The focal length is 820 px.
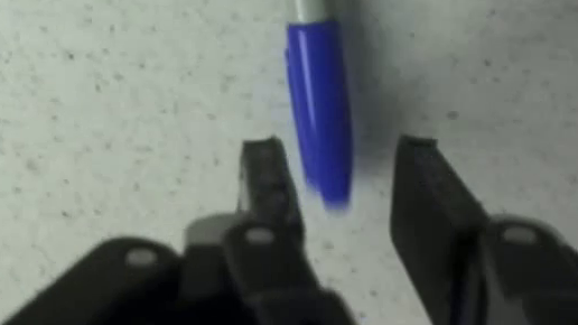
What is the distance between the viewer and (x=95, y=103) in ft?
0.742

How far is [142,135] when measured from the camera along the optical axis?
0.230 m

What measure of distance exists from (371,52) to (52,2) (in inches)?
3.38

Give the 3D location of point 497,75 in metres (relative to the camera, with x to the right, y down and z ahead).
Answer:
(0.052, -0.022, 0.215)

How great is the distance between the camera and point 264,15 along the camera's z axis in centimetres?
21.2

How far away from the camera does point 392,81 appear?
0.217 meters

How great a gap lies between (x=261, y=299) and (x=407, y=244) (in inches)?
2.83

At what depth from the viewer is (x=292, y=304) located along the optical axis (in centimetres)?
10.5

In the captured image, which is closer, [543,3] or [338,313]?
[338,313]

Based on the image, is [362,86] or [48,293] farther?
[362,86]

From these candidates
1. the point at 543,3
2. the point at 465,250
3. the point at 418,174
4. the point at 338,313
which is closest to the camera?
the point at 338,313

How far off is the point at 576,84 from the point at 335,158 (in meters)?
0.062

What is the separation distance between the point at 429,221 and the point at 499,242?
0.079 feet

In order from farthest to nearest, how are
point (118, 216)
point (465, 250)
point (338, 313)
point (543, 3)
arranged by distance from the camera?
1. point (118, 216)
2. point (543, 3)
3. point (465, 250)
4. point (338, 313)

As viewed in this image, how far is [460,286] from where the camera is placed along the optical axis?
0.144 meters

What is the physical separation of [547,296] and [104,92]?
145mm

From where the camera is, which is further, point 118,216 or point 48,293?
point 118,216

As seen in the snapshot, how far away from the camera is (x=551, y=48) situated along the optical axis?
0.211 m

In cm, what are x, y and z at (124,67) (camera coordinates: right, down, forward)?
(-4.5, -2.6, 22.1)

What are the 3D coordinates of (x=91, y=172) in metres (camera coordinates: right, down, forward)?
(-0.058, 0.003, 0.237)

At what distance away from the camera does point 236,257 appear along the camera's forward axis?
0.124 meters

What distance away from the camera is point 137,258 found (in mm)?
119

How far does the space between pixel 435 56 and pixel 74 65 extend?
0.316 feet
